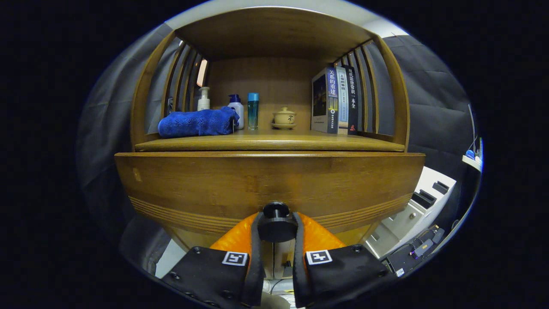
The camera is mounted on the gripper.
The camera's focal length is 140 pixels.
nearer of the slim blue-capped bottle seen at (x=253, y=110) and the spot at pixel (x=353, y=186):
the spot at pixel (x=353, y=186)
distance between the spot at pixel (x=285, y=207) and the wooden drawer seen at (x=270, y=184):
0.03 metres
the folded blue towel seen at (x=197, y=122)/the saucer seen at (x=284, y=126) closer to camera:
the folded blue towel
